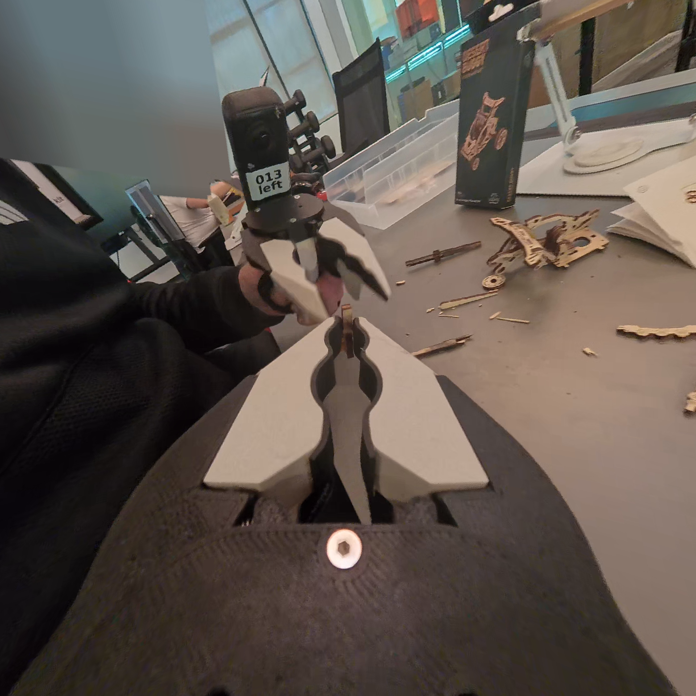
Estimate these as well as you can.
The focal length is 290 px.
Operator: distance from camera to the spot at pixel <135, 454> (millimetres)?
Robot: Maybe 195 millimetres.
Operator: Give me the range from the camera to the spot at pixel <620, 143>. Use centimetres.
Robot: 35.8 centimetres or so.
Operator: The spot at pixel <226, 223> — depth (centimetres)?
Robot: Around 152.8 centimetres.
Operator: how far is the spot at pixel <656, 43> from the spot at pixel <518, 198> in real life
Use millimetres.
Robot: My estimate is 4227 millimetres.
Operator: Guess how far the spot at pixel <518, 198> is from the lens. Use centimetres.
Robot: I'd say 39.9 centimetres.
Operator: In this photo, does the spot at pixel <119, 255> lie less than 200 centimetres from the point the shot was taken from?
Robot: Nope
